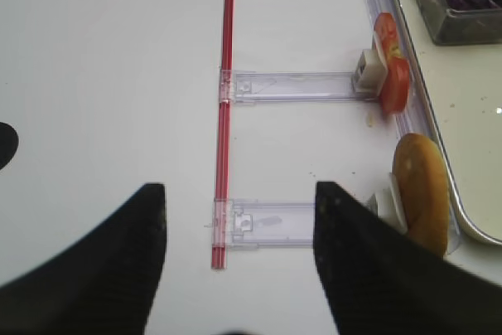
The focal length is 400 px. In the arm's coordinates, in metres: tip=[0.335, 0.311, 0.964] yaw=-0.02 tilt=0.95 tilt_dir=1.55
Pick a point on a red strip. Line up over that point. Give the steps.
Red strip: pixel (223, 150)
Spot straight below the gripper: (238, 312)
Gap right in the image ≈ -0.013 m
Gap up in the image ≈ 0.133 m
Image right, in the arm's axes = (cos(yaw), sin(yaw)) = (cos(-0.02), sin(-0.02)) = (1.000, -0.020)
Image up, in the arm's axes = (-sin(yaw), cos(yaw)) = (0.020, 1.000)
Move = gap right · image right + gap up · image up = -0.013 · (1.000, -0.020) + 0.133 · (0.020, 1.000) = (-0.010, 0.133) m
New position = tip + move = (0.335, 0.311) + (-0.010, 0.133) = (0.325, 0.444) m
Distance to move = √((-0.010)² + 0.133²) = 0.133 m
Lined up to begin with (within 0.02 m)? 0.133 ≥ 0.02, so no
